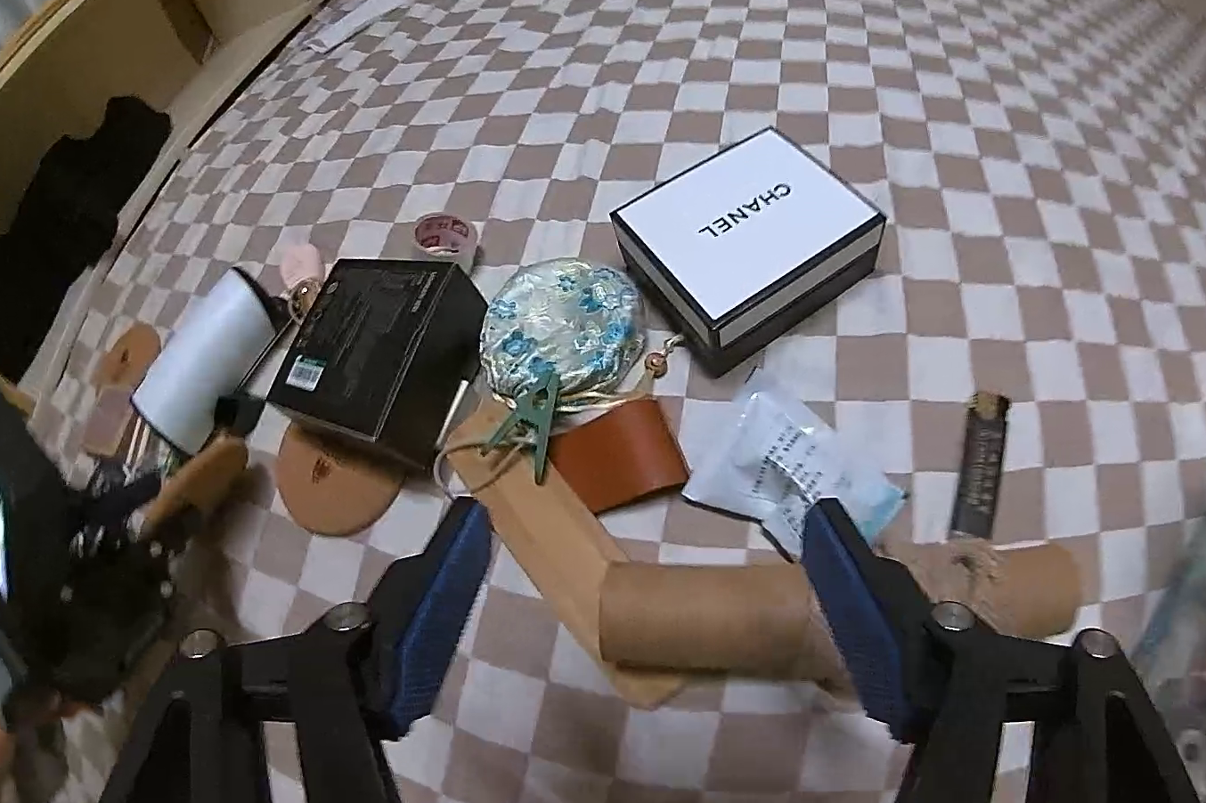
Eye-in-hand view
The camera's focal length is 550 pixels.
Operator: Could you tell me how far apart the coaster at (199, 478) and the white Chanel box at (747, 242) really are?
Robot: 32.5 centimeters
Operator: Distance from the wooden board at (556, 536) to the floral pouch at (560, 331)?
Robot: 10.7 centimeters
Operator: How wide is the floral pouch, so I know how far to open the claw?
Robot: 8.9 centimeters
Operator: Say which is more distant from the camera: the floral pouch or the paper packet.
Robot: the floral pouch
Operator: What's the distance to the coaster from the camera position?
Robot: 22.6 centimeters
